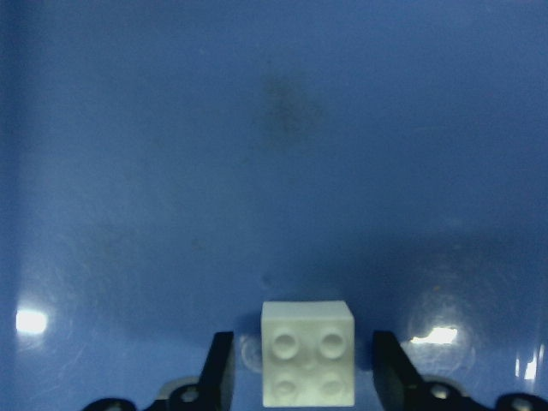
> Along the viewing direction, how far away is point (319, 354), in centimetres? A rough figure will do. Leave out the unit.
14
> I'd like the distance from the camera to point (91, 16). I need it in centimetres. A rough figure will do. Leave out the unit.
15
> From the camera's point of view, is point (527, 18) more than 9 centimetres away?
Yes
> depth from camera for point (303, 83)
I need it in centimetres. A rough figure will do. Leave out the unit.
16
